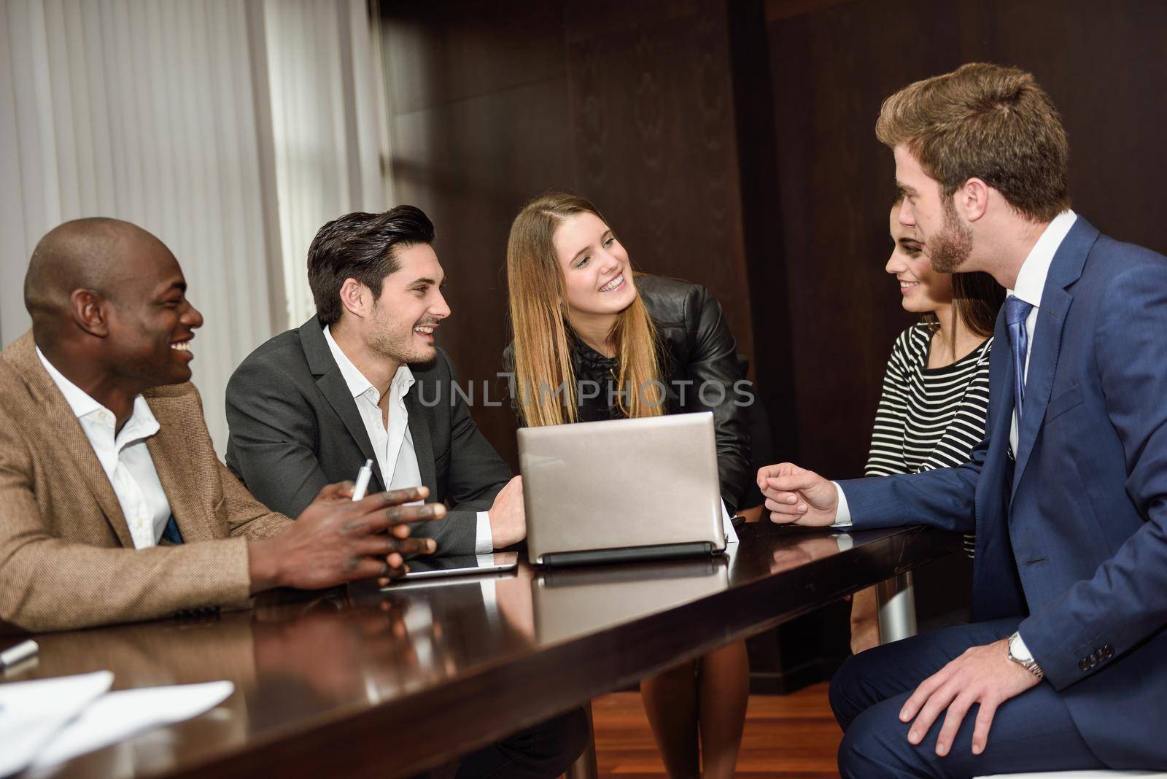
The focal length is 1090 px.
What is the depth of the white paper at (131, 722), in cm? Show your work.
Edge pixels: (35, 761), (234, 686)
True size ≈ 17.9 cm
Apparent size = √((234 − 35)² + (761 − 686)²) = 213 px
Distance from the camera = focal length × true size ÷ apparent size = 1090 × 17.9 ÷ 213 = 91.6 cm
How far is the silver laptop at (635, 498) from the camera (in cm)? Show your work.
Edge pixels: (524, 500), (718, 483)
True size ≈ 29.3 cm
Apparent size = √((718 − 524)² + (500 − 483)²) = 195 px
Distance from the camera = focal length × true size ÷ apparent size = 1090 × 29.3 ÷ 195 = 163.8 cm
